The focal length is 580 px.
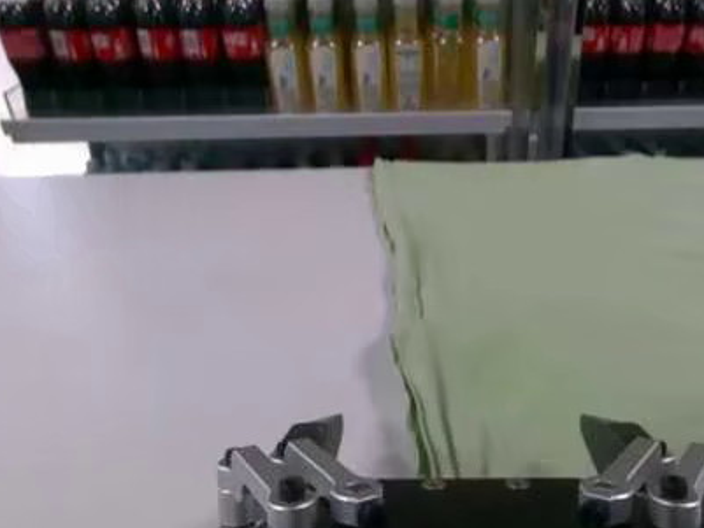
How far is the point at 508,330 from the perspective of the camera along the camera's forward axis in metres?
0.320

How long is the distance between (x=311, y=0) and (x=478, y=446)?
37.09 inches

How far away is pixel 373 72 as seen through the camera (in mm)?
1044

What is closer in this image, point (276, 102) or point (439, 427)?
point (439, 427)

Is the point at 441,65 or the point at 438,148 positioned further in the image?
the point at 438,148

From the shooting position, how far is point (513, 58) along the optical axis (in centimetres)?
101.3

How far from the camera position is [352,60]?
3.441 ft

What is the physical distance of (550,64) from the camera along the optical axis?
920 millimetres

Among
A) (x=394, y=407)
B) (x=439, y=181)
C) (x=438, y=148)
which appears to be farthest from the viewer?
(x=438, y=148)

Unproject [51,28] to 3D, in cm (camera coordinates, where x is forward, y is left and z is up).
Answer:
(104.0, 48.9, 38.7)

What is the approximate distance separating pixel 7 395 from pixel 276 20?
0.863m

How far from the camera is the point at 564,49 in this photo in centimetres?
90.2

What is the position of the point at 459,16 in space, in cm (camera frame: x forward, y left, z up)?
(101.0, -19.0, 43.2)

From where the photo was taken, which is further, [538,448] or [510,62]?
[510,62]

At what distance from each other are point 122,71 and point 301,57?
30.6cm

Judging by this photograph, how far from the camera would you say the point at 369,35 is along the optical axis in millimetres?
1026

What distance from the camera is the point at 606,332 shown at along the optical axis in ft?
1.032

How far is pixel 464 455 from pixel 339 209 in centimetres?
27.5

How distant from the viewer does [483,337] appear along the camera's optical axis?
31.4 centimetres

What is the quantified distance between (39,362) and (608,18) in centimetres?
103.5

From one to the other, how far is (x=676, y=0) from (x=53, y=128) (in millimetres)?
1125

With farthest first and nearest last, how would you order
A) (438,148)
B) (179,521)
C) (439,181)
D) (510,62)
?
(438,148) > (510,62) > (439,181) > (179,521)

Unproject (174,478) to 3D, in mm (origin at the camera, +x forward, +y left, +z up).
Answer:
(247, 72, -89)
